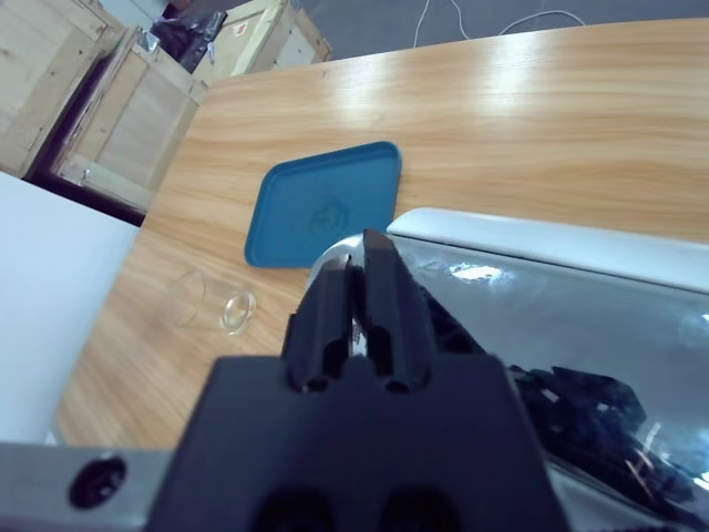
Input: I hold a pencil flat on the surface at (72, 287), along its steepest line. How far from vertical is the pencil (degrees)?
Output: 3°
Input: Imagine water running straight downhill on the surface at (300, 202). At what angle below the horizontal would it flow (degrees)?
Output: 0°
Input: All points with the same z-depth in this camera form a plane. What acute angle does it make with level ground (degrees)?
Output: 36°
